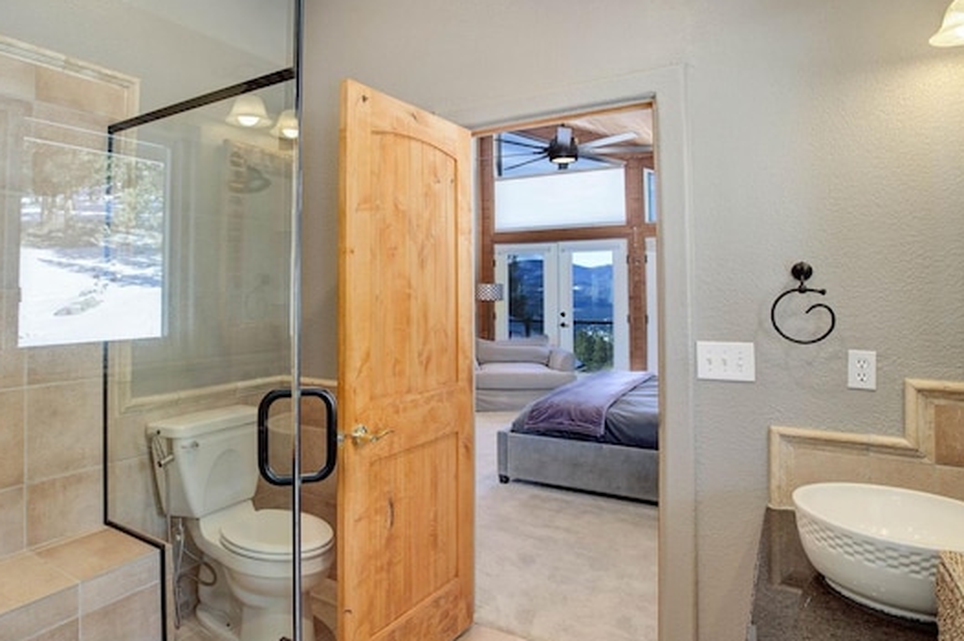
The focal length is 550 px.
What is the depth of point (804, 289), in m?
1.679
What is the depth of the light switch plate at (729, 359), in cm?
179.6
